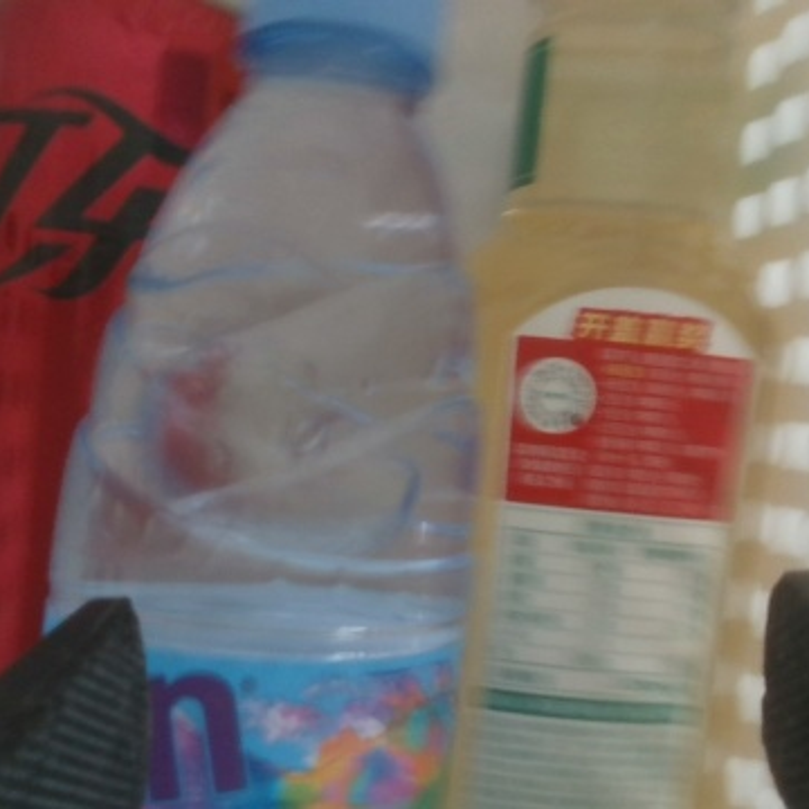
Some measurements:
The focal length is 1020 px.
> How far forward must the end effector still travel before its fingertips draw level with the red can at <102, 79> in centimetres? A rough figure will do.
Approx. 9 centimetres
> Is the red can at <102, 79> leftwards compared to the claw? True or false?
True
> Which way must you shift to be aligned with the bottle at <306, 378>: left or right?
Left
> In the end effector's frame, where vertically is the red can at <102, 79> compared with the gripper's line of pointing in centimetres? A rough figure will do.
Up by 6 centimetres
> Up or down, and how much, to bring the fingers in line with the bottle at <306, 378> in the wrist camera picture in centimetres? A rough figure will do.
Up by 2 centimetres
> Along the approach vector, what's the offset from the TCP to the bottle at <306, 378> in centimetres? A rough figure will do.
Approx. 4 centimetres
